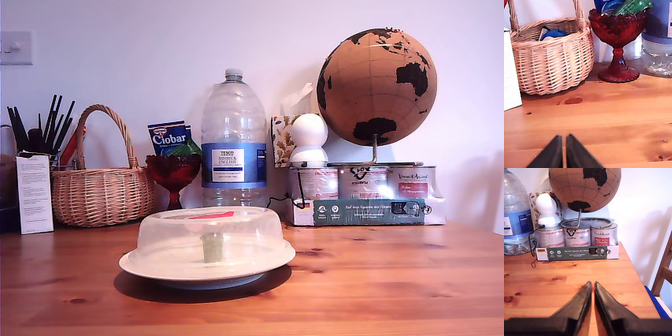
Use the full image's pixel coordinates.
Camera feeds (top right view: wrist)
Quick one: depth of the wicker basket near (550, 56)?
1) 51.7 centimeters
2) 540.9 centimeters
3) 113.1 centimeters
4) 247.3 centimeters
1
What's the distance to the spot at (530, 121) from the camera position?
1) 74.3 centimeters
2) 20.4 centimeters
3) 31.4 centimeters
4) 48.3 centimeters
4
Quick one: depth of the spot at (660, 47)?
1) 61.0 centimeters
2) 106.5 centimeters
1
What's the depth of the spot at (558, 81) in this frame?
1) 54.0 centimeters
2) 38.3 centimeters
1
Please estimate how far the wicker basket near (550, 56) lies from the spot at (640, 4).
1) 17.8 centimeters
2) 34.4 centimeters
1
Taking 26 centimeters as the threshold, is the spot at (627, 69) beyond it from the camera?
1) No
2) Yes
2
